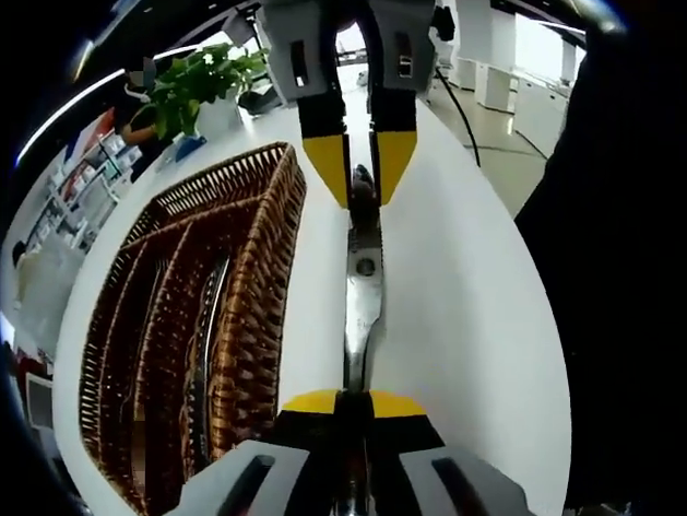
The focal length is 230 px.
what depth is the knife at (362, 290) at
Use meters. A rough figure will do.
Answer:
0.12 m.
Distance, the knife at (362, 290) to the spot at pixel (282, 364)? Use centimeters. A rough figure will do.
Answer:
7 cm.
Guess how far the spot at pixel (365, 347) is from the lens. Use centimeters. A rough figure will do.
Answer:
12 cm.
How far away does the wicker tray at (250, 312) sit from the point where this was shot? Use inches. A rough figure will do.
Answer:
5 in.
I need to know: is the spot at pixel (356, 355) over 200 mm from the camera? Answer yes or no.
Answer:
No.
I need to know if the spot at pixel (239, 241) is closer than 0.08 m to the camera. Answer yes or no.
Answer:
No.
